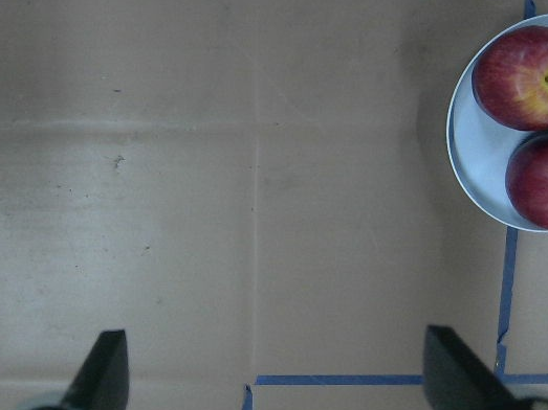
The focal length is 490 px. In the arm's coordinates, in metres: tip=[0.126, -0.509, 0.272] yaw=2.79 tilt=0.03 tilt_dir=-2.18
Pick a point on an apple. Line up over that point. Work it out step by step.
Apple: at (522, 70)
Where the gripper would land: (250, 207)
Error right in the picture ≈ 0.193 m
Error up in the picture ≈ 0.106 m
Picture right, in the arm's axes = (cos(yaw), sin(yaw)) = (cos(2.79), sin(2.79)) = (-0.939, 0.344)
Picture up, in the arm's axes = (-sin(yaw), cos(yaw)) = (-0.344, -0.939)
Move = error right · picture right + error up · picture up = 0.193 · (-0.939, 0.344) + 0.106 · (-0.344, -0.939) = (-0.218, -0.033) m
Goal = tip + move = (0.126, -0.509) + (-0.218, -0.033) = (-0.092, -0.542) m
Distance to move = √((-0.218)² + (-0.033)²) = 0.220 m
Already lined up (within 0.02 m)? 0.220 ≥ 0.02, so no
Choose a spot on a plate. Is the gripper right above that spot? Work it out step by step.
Plate: at (480, 143)
Where the gripper would land: (250, 207)
Error right in the picture ≈ 0.197 m
Error up in the picture ≈ 0.052 m
Picture right, in the arm's axes = (cos(yaw), sin(yaw)) = (cos(2.79), sin(2.79)) = (-0.939, 0.344)
Picture up, in the arm's axes = (-sin(yaw), cos(yaw)) = (-0.344, -0.939)
Move = error right · picture right + error up · picture up = 0.197 · (-0.939, 0.344) + 0.052 · (-0.344, -0.939) = (-0.203, 0.019) m
Goal = tip + move = (0.126, -0.509) + (-0.203, 0.019) = (-0.077, -0.490) m
Distance to move = √((-0.203)² + 0.019²) = 0.204 m
Lined up (within 0.02 m)? 0.204 ≥ 0.02, so no
